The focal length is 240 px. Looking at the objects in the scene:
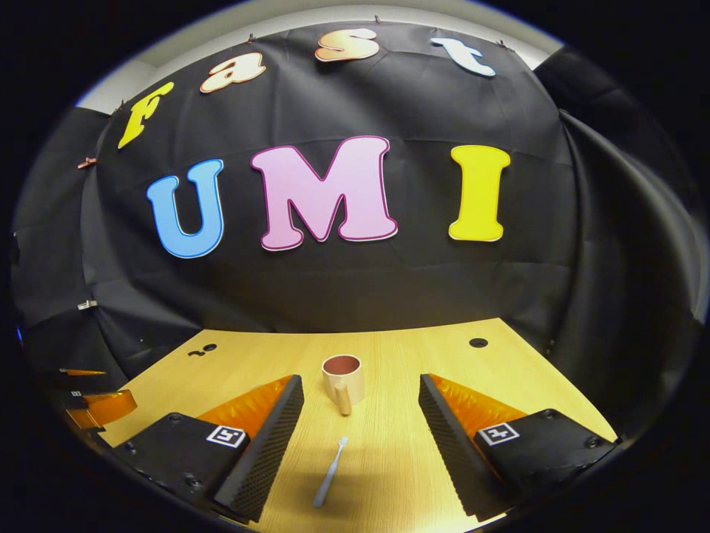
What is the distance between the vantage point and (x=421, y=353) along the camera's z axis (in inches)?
22.54

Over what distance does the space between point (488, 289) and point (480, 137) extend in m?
0.519

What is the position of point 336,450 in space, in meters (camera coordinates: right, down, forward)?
(-0.033, 0.347, 0.281)

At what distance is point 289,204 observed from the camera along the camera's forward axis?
1.892 feet

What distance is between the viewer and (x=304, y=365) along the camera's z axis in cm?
57.2

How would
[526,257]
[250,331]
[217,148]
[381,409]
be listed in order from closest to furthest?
[381,409] < [217,148] < [526,257] < [250,331]

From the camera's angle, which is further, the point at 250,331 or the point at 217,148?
the point at 250,331

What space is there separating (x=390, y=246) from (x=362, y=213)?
124 mm

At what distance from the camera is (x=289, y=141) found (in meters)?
0.517

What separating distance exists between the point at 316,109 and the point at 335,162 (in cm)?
18.6

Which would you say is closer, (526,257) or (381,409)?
(381,409)

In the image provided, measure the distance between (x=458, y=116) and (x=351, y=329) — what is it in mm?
801

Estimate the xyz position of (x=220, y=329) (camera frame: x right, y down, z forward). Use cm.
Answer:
(-52.4, 27.3, 78.2)

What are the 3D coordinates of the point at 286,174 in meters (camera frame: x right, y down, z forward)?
(-0.174, -0.267, 0.546)

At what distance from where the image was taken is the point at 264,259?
0.635 meters

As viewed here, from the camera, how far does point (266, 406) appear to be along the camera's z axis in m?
0.098

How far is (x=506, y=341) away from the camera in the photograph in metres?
0.542

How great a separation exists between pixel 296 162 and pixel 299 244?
0.247 metres

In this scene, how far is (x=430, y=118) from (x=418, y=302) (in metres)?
0.604

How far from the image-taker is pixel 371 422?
1.143ft

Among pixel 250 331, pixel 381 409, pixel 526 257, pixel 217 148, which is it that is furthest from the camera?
pixel 250 331

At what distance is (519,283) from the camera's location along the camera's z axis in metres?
0.632

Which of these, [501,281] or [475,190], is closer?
[475,190]
